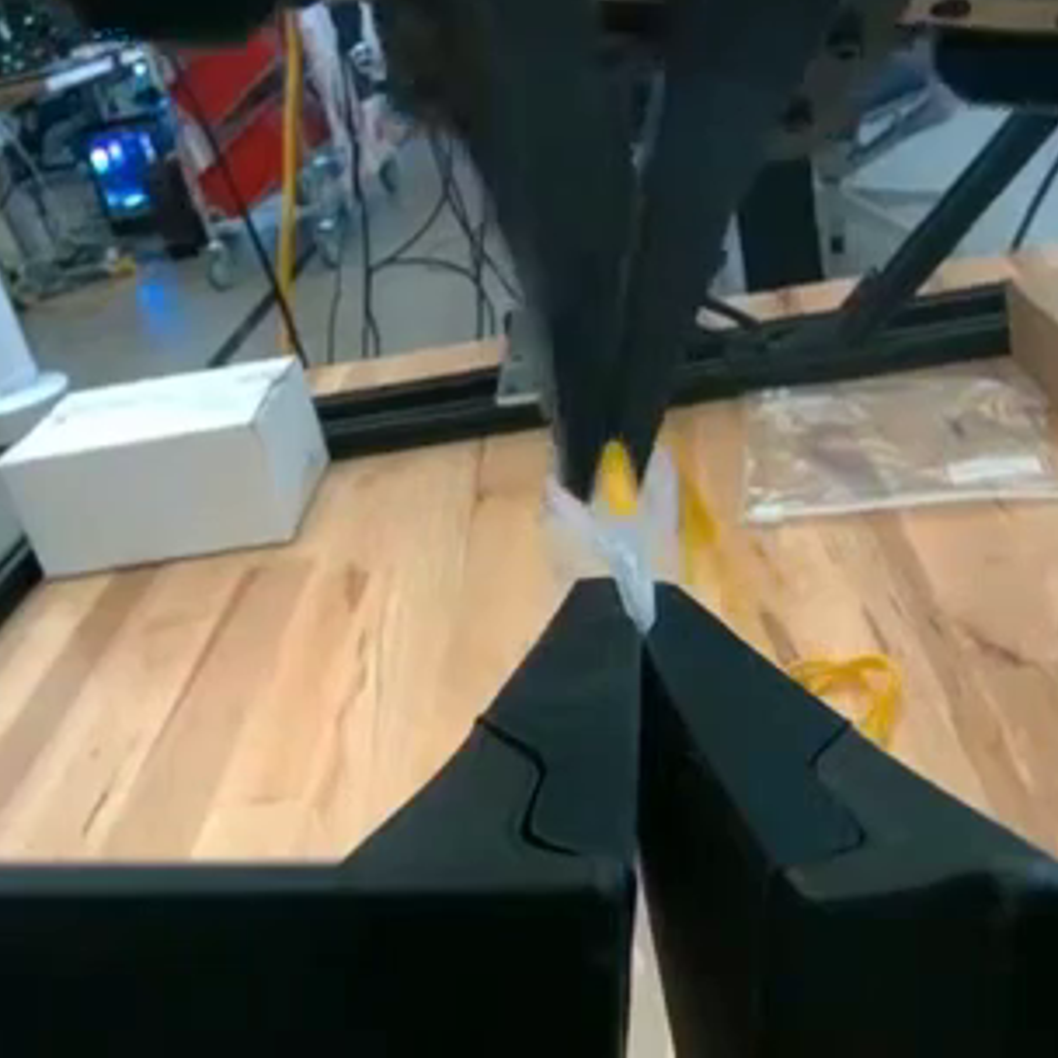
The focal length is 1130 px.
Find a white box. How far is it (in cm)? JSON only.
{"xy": [165, 468], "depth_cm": 63.7}
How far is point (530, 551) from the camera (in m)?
0.592
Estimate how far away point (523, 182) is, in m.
0.150
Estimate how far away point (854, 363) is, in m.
0.697
